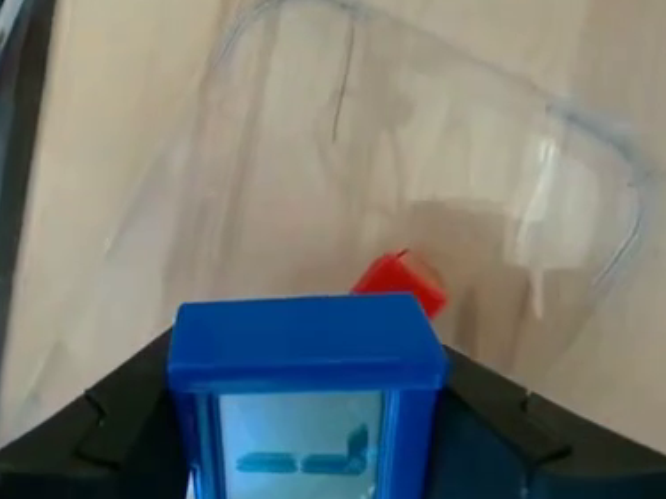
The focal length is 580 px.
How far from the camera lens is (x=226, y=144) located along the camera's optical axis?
20.1cm

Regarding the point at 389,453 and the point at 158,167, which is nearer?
the point at 389,453

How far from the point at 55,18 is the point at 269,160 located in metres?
0.11

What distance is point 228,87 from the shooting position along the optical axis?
20.0 centimetres

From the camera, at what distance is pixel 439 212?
189mm

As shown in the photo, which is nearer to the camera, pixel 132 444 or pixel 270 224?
pixel 132 444

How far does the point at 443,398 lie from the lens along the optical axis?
0.08m

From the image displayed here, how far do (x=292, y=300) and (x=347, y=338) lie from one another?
1.0 cm

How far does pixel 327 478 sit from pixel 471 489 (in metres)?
0.02

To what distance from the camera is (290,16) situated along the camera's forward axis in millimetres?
196

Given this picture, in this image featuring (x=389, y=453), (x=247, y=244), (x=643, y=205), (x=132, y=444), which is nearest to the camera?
(x=132, y=444)

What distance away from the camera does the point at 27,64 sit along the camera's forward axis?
0.21m

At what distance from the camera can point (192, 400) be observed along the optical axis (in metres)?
0.07

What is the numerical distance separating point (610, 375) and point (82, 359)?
179 mm

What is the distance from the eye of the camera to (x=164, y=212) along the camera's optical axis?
0.673ft

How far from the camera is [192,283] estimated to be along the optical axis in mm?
203

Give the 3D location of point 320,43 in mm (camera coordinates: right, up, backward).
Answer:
(-5, 69, -195)

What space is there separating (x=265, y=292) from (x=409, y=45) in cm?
9.3

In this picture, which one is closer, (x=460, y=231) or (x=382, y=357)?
(x=382, y=357)

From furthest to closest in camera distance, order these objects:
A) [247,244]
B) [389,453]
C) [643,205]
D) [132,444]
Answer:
[247,244] → [643,205] → [389,453] → [132,444]

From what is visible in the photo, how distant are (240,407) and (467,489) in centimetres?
3.1

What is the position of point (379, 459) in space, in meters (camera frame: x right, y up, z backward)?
(0.006, -0.029, -0.081)

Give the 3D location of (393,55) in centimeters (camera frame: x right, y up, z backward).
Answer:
(1.9, 6.2, -19.1)
